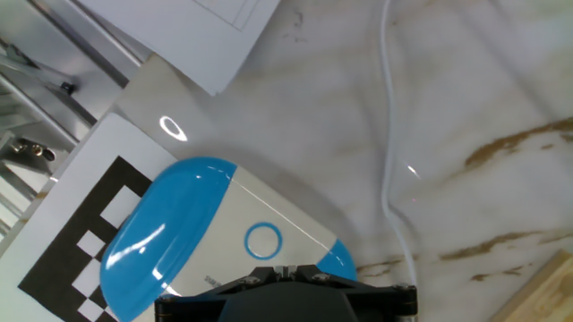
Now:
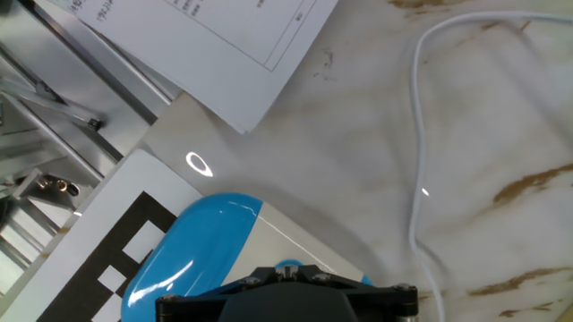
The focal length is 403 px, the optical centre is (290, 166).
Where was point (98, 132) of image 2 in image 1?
[72, 96]
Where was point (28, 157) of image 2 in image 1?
[1, 121]
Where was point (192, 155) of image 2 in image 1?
[166, 119]
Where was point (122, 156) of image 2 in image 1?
[96, 121]
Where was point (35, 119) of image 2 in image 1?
[7, 84]
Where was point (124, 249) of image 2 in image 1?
[101, 214]
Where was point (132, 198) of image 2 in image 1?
[107, 163]
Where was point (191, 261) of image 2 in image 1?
[165, 225]
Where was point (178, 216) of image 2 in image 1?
[153, 180]
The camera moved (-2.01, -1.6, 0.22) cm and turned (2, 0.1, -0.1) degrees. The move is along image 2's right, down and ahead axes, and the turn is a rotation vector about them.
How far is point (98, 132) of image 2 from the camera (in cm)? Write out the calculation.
In image 1: (72, 96)
Lens distortion: small
With the camera's turn undone = (72, 96) rotated by (-2, -0.1, 0.1) degrees = (72, 110)
Shift in x = 72 - 98 = -26 px
Pixels from centre = 72 - 290 = -218 px
Depth = (focal length * move right - pixels from centre * move ahead) / shift = (403 * (-2.01) - (-218) * 0.22) / (-26) = (-810.03 - (-47.96)) / (-26) = -762.07 / (-26) = 29.3 cm
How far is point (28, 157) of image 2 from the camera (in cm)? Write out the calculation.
In image 1: (1, 121)
Lens distortion: small
With the camera's turn undone = (1, 121) rotated by (-2, -0.1, 0.1) degrees = (1, 135)
Shift in x = 1 - 28 = -27 px
Pixels from centre = 1 - 290 = -289 px
Depth = (focal length * move right - pixels from centre * move ahead) / shift = (403 * (-2.01) - (-289) * 0.22) / (-27) = (-810.03 - (-63.58)) / (-27) = -746.45 / (-27) = 27.6 cm
